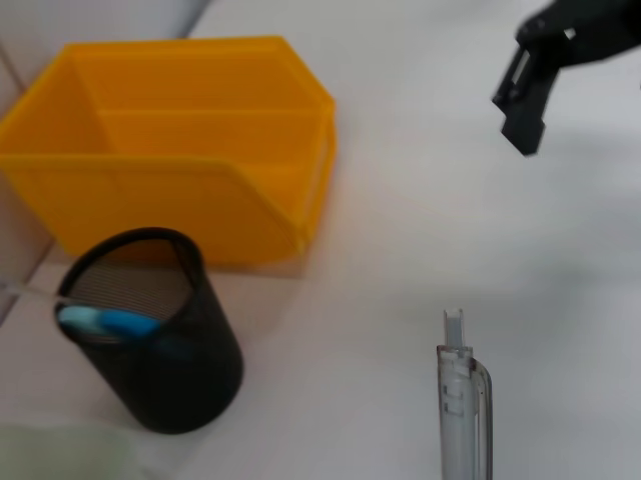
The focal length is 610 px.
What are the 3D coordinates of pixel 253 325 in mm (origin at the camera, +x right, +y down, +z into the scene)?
(-42, 59, 432)

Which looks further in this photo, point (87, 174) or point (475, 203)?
point (475, 203)

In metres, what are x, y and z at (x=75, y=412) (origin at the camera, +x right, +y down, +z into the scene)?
(-0.158, 0.113, 0.408)

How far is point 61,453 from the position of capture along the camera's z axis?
1.076ft

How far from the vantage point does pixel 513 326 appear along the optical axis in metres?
0.400

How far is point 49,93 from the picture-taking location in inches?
18.62

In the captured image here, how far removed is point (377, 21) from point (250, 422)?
488 mm

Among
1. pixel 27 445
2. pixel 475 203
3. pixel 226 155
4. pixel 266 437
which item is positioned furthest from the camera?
pixel 226 155

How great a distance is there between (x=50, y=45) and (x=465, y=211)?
36.0cm

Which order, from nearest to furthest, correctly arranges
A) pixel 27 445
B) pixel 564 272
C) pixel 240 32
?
pixel 27 445, pixel 564 272, pixel 240 32

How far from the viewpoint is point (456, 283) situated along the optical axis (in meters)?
0.430

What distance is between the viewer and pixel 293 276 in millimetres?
457

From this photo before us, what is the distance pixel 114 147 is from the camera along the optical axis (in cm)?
55.4

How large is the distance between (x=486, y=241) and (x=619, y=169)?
0.127m

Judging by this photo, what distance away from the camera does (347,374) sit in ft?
1.297

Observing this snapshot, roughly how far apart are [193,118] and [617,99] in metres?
0.366

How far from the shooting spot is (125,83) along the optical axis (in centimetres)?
50.4

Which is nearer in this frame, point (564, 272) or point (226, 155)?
point (564, 272)

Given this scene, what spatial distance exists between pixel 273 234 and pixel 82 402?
0.559 ft

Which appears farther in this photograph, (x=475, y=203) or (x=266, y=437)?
(x=475, y=203)

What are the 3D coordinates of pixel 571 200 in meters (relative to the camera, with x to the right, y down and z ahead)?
(0.195, -0.032, 0.465)

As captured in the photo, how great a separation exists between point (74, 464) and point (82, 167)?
0.606 feet

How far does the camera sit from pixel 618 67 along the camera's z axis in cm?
56.4
